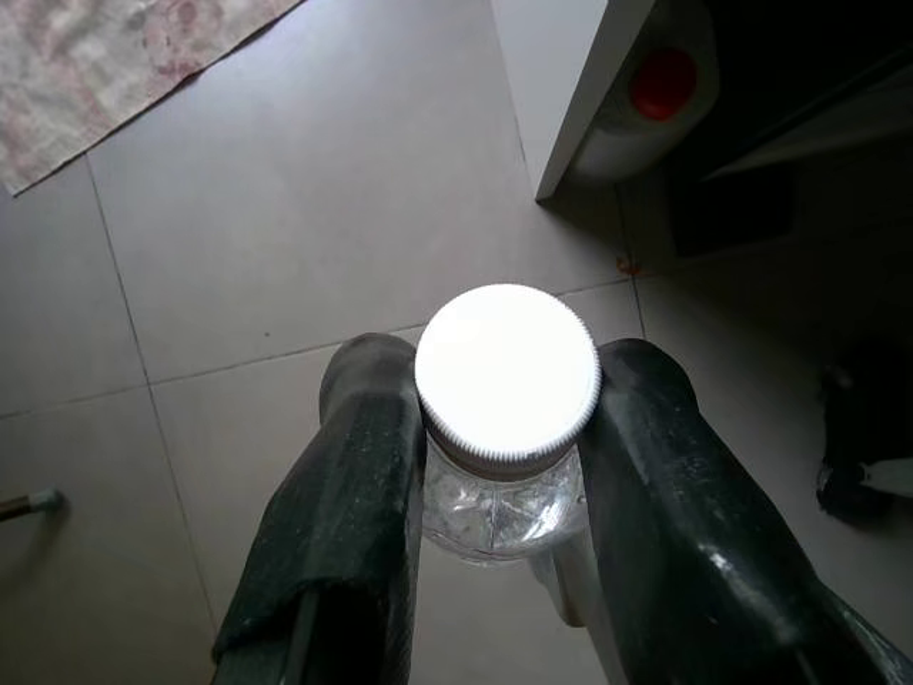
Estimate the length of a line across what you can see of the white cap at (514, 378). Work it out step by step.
Real size: about 2.6 cm
Edge pixels: (423, 404), (596, 356)
Size in the image = sqrt((596 - 423)^2 + (404 - 356)^2) = 180 px
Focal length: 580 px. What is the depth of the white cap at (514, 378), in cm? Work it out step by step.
Distance = focal length * real size / size in the image = 580 * 2.6 / 180 = 8.4 cm
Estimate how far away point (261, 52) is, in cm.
63.3
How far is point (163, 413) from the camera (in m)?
0.710
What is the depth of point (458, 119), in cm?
61.5
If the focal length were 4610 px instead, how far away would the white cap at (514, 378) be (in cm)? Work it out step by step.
Distance = focal length * real size / size in the image = 4610 * 2.6 / 180 = 66.6 cm
